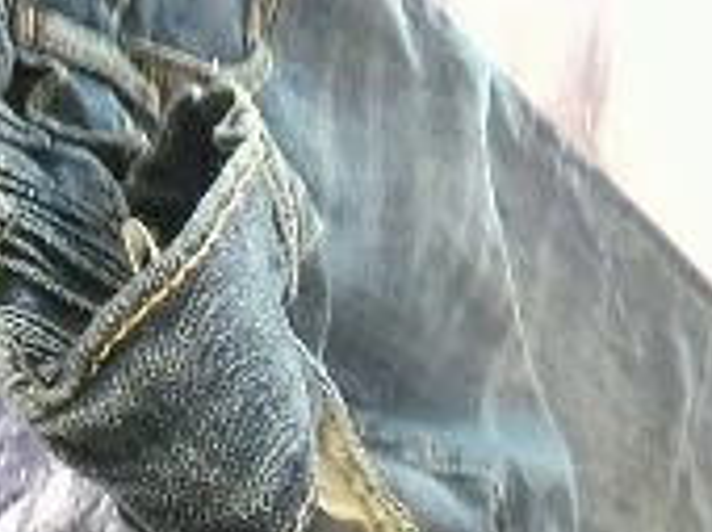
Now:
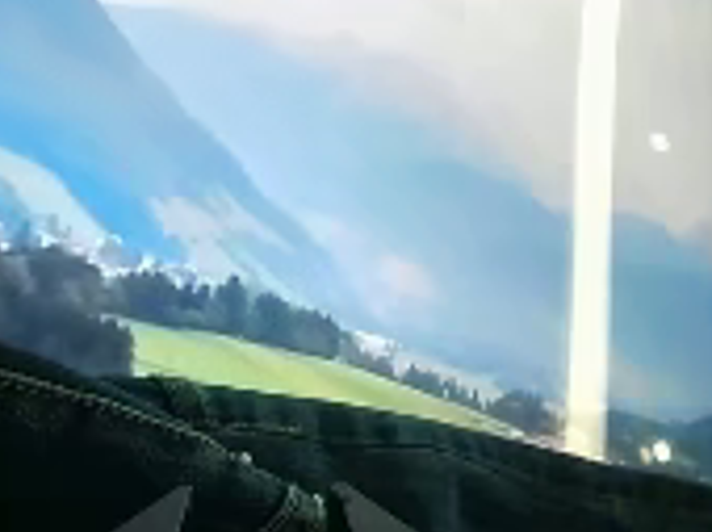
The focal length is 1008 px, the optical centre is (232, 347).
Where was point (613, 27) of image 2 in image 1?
out of view
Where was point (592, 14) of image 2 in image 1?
out of view
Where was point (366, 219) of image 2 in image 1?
out of view
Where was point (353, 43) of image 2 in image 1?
out of view
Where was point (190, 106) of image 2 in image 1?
out of view
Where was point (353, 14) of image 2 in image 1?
out of view
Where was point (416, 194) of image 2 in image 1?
out of view
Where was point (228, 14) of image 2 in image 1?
out of view
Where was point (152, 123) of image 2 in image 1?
out of view
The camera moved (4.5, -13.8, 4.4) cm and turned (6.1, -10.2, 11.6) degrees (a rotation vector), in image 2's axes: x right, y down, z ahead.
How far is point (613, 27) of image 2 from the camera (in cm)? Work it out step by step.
In image 1: out of view, so can't triangulate
Estimated depth ~ 54.7 cm
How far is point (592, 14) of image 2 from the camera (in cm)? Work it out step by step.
In image 1: out of view, so can't triangulate
Estimated depth ~ 54.2 cm
